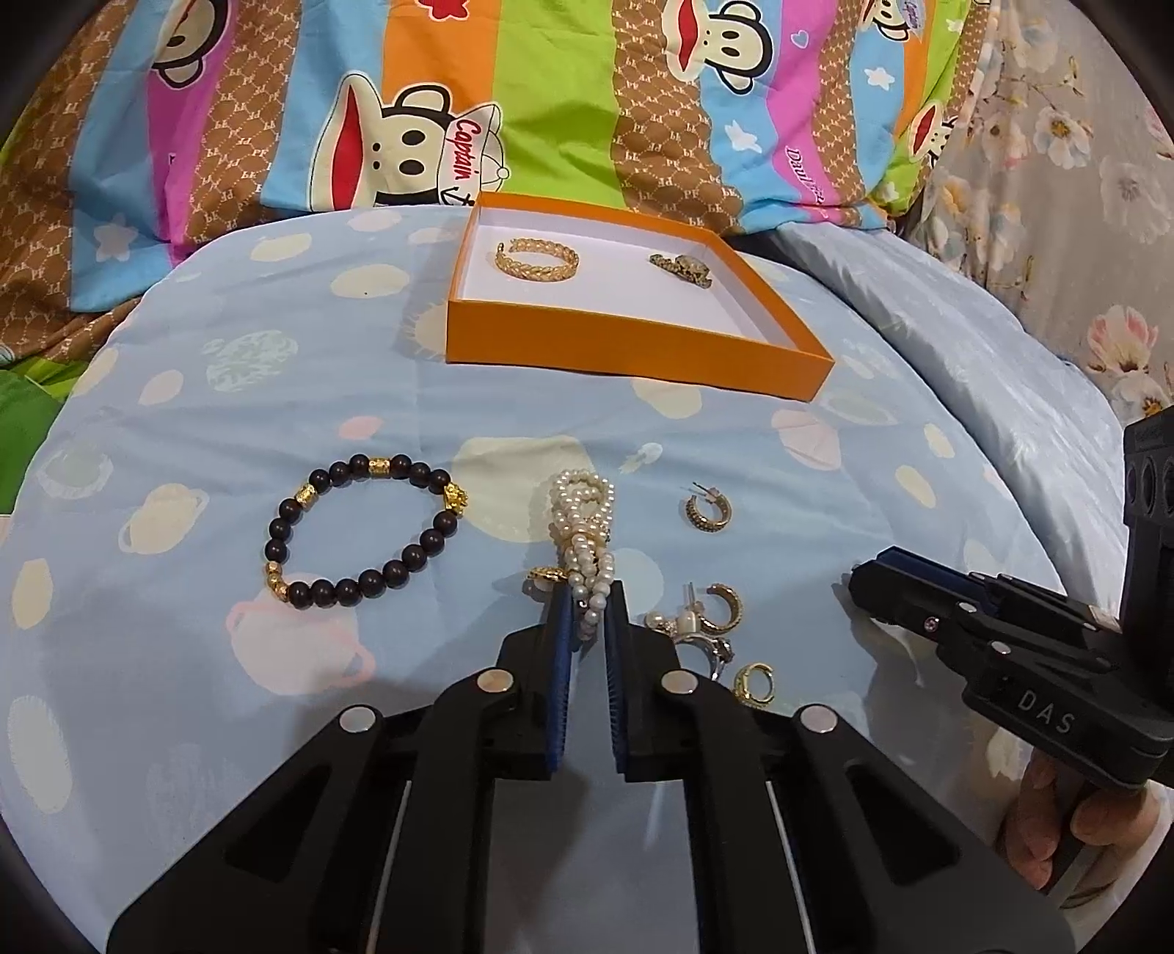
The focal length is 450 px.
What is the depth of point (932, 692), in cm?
13.2
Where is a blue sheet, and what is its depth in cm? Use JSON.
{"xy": [219, 412], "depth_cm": 14.9}
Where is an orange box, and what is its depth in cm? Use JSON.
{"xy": [632, 352], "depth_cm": 20.5}
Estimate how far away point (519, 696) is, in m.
0.07
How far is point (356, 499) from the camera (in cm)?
14.2
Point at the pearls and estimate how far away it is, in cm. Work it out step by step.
Pixel: (582, 529)
Opposite edges: (558, 555), (612, 555)
Size in the image = 612 - 558 = 54 px
Real size ≈ 1.7 cm
Distance = focal length * real size / size in the image = 450 * 1.7 / 54 = 14.2 cm
